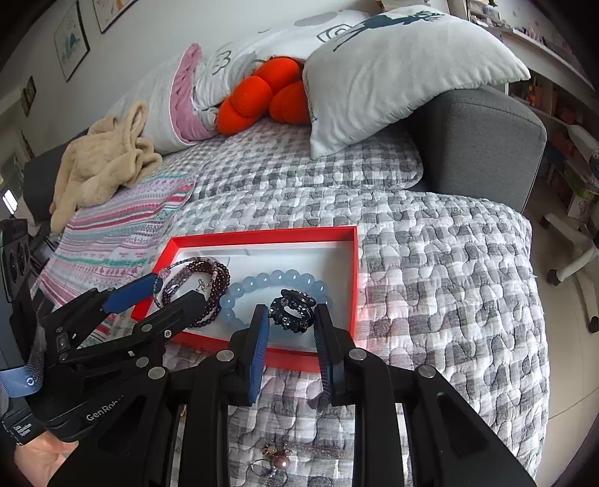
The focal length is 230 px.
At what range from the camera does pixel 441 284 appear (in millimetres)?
171

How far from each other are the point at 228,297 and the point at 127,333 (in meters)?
0.171

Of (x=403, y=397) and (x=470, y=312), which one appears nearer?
(x=403, y=397)

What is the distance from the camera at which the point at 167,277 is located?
0.644 feet

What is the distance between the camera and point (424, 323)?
15.4 cm

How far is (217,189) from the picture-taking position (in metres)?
0.415

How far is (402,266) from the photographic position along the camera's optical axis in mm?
193

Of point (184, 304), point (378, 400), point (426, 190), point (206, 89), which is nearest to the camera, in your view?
point (378, 400)

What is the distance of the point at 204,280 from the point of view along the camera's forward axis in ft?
0.637

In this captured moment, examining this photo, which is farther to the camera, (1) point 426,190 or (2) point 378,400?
(1) point 426,190

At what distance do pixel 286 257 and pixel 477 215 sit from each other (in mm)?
228

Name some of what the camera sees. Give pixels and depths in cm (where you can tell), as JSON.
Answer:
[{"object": "pale blue bead bracelet", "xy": [277, 281]}, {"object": "grey checked quilt", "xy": [431, 262], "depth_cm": 18.7}, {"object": "dark rhinestone hair clip", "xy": [292, 309], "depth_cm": 12.6}]

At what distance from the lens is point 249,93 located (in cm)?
51.4

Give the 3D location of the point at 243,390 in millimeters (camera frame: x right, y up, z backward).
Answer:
(-17, -46, -67)

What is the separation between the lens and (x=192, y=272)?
20.0cm

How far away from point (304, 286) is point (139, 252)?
1.307 ft

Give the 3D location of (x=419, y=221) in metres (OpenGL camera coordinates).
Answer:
(0.137, 0.034, -0.220)

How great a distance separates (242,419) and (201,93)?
94.4 cm
